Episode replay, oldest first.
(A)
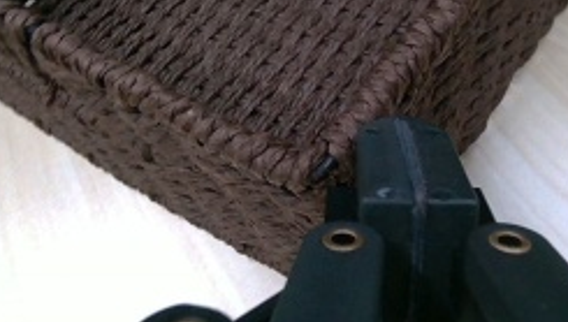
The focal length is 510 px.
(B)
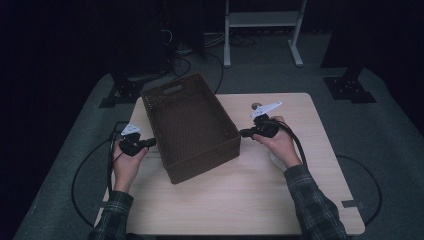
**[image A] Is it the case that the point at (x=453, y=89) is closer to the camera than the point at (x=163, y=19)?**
Yes.

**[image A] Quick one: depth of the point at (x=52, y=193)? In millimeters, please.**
254 millimeters.

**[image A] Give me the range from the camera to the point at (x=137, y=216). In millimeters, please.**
240 millimeters.

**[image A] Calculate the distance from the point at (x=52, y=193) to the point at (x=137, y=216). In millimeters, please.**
47 millimeters.

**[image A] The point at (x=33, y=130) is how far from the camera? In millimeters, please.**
274 millimeters.

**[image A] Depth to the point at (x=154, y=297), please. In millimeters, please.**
220 millimeters.

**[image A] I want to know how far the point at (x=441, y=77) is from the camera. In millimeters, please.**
143 millimeters.

